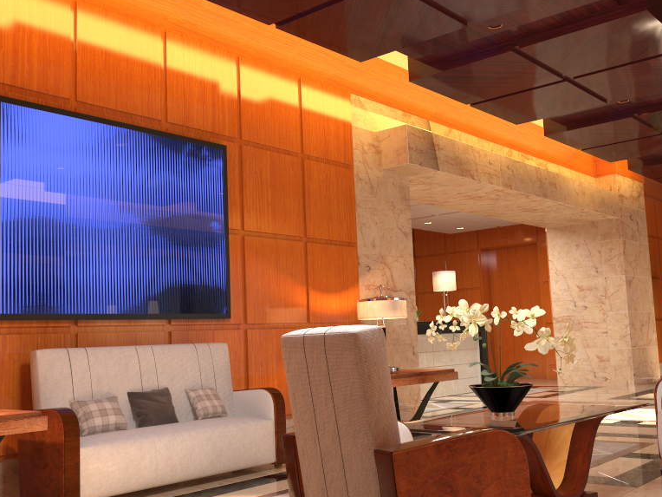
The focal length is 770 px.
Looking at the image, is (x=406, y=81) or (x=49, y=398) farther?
(x=406, y=81)

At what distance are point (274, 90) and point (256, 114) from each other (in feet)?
1.22

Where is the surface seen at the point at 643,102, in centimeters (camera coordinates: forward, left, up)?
(848, -344, 160)

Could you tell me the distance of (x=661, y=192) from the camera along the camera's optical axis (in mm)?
15771

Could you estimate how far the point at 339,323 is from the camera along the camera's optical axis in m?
7.46

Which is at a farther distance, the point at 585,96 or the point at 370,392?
the point at 585,96

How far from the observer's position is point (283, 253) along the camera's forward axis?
694 centimetres

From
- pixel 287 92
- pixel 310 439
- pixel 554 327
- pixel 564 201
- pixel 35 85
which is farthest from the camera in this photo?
pixel 554 327

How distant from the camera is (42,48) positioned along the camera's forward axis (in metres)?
5.31

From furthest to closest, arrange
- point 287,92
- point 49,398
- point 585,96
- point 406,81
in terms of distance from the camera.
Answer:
1. point 406,81
2. point 585,96
3. point 287,92
4. point 49,398

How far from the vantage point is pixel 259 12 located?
553 cm

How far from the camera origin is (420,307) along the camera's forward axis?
1676 centimetres

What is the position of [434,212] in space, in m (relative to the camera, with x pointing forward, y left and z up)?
(12.57, -1.69, 0.60)

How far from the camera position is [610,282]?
12.8m

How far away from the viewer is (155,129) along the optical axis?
19.6ft

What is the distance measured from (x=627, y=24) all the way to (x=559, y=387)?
7939 mm

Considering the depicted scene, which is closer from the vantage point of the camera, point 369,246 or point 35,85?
point 35,85

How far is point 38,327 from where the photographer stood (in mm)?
5086

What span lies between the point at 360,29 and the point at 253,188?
1.69 m

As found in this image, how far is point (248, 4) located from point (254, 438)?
3047 mm

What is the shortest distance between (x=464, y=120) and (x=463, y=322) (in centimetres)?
625

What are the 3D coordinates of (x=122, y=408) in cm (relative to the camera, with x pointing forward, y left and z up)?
(510, 139, -107)

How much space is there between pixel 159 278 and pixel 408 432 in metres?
3.15
